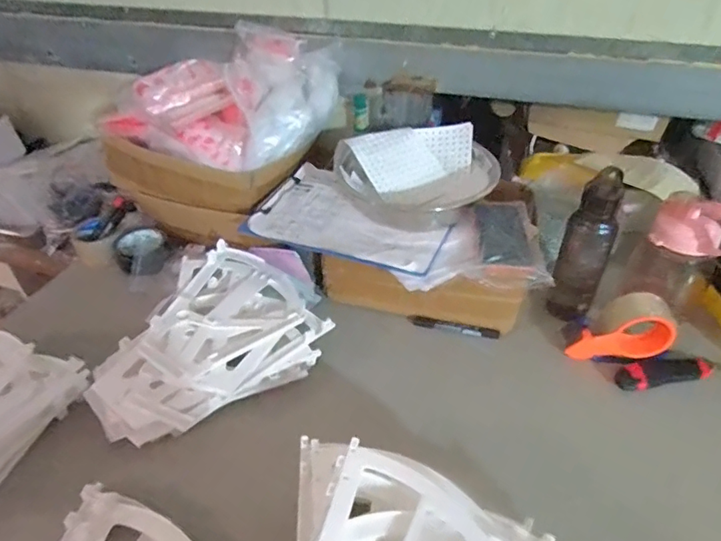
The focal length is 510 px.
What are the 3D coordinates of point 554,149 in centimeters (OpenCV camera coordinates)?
(38.7, -24.2, 101.3)

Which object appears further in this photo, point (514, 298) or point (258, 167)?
point (258, 167)

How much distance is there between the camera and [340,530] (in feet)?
1.496

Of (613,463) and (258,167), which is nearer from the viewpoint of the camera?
(613,463)

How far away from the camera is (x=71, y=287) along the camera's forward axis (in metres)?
0.895

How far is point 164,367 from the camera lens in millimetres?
661

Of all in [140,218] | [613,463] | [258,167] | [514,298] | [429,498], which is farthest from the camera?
[140,218]

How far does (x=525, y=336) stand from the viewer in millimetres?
779

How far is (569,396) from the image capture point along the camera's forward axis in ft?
2.265

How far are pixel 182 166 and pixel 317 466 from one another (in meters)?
0.533

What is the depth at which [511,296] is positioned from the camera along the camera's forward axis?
72.3 centimetres

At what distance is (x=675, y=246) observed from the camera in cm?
72.2

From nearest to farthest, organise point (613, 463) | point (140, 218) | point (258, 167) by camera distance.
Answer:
point (613, 463) < point (258, 167) < point (140, 218)

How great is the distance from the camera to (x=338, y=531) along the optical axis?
455 millimetres

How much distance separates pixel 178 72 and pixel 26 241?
1.877ft

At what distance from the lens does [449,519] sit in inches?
18.65

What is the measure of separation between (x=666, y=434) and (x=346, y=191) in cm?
57.6

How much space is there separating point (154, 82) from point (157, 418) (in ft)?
1.846

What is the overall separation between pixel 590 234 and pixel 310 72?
52.8cm

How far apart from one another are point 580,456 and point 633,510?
78 millimetres

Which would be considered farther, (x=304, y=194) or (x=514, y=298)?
(x=304, y=194)

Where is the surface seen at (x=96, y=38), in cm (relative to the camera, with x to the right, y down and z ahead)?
(-54.1, -47.7, 103.9)

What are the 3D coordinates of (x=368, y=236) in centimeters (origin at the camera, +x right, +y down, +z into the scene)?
(1.3, -5.1, 77.3)
